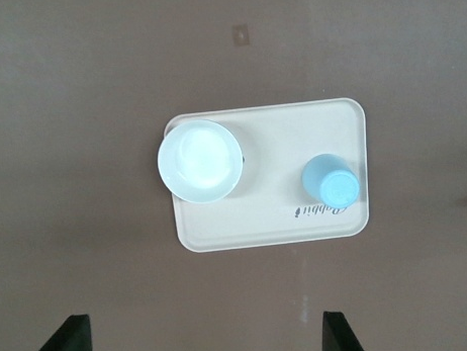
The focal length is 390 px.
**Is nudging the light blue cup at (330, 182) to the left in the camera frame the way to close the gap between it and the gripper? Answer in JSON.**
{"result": "yes"}

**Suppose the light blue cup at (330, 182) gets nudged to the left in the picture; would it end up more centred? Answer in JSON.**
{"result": "yes"}

